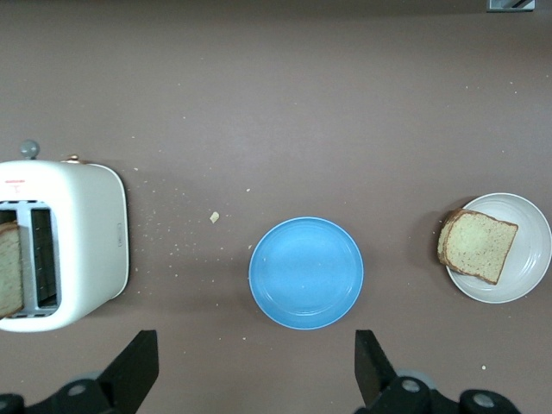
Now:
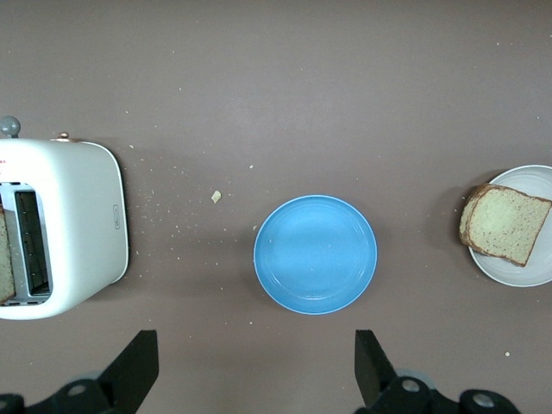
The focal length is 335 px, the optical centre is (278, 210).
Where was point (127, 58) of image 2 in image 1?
[135, 88]
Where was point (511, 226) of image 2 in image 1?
[483, 247]
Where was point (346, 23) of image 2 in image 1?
[335, 65]
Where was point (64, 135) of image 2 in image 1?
[74, 158]
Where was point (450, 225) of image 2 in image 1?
[429, 246]
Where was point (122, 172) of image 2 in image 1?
[126, 192]
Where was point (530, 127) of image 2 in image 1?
[497, 159]
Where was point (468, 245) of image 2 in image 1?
[446, 264]
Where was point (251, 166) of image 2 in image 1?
[248, 190]
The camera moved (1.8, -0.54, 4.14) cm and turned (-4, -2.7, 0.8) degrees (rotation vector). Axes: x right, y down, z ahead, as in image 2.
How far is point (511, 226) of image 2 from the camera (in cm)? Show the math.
In image 1: (483, 247)
Lens distortion: small
Without the rotation = (483, 247) rotated by (4, 2.7, -0.8) degrees = (505, 221)
Disparity in x = 505 - 511 = -6 px, too small to triangulate
Depth by eye ≈ 52.0 cm
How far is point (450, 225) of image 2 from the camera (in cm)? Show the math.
In image 1: (429, 246)
Lens distortion: small
Without the rotation = (429, 246) rotated by (4, 2.7, -0.8) degrees = (448, 221)
Disparity in y = 221 - 225 = -4 px, too small to triangulate
Depth by eye ≈ 55.4 cm
